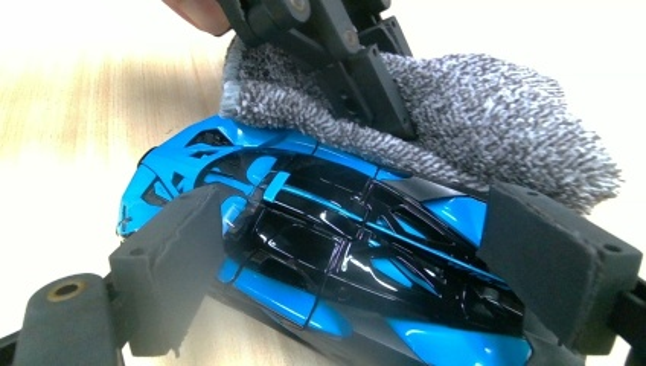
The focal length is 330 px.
Guess how far the spot at pixel 252,243 is from the lens.
about 89 mm
the depth at the spot at pixel 518,93?
about 104 mm
Estimate the camera's range to the spot at pixel 57,258.
about 124 mm
closer to camera: the spot at pixel 200,174 or the spot at pixel 17,90?
the spot at pixel 200,174
What is the distance between the camera and the spot at pixel 285,319?
about 80 mm
